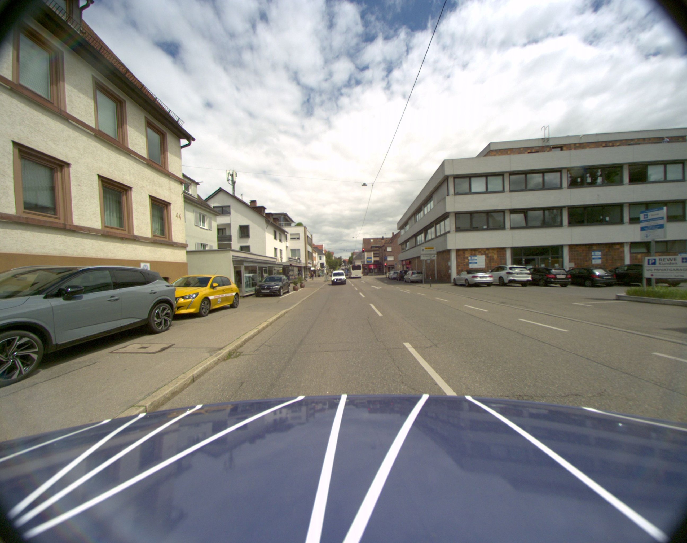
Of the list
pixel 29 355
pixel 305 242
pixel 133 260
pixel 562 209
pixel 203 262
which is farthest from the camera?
pixel 305 242

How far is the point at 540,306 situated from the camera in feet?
32.3

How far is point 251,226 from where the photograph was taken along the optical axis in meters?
31.7

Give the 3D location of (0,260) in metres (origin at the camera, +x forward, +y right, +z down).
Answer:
(4.95, -7.07, -0.28)

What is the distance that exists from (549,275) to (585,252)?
9.09 meters

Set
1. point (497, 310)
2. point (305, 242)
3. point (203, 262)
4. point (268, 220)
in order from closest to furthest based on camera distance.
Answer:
point (497, 310) < point (203, 262) < point (268, 220) < point (305, 242)

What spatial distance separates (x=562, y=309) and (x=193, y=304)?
41.9 ft

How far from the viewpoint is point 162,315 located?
590cm

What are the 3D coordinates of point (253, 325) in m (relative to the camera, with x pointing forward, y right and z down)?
(7.48, -2.83, 1.58)

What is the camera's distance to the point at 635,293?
9557 millimetres

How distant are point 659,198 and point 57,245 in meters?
39.6

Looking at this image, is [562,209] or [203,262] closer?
[203,262]

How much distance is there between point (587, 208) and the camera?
2377cm

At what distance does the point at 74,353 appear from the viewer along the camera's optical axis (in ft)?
13.0

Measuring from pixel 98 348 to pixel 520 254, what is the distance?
3522 cm

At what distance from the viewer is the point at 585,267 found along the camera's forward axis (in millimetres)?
23150

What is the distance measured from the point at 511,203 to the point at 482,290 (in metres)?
11.9

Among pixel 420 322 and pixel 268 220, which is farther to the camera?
pixel 268 220

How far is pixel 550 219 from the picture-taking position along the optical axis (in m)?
28.2

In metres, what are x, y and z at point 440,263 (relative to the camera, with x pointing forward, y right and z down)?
(27.85, 11.03, -1.24)

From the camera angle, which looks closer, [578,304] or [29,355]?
[29,355]

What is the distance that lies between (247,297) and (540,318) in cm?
1548

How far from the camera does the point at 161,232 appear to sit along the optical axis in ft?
32.2
